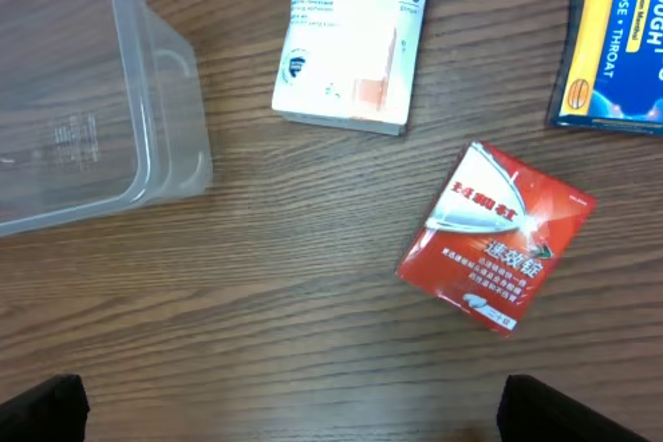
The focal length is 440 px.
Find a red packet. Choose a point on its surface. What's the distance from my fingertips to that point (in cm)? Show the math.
Where the fingertips would meet: at (285, 398), depth ≈ 9.5 cm
Red packet: at (509, 214), depth ≈ 23.4 cm
Forward = object depth - fingertip depth = 23.4 - 9.5 = 13.9 cm
Right of the fingertips ≈ 12.0 cm
Down from the fingertips ≈ -4.8 cm
Straight-line distance = √(forward² + right² + down²) = √(13.9² + 12.0² + (-4.8)²) = 19.0 cm
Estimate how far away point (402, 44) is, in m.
0.24
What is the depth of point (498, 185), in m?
0.23
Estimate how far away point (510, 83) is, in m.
0.26
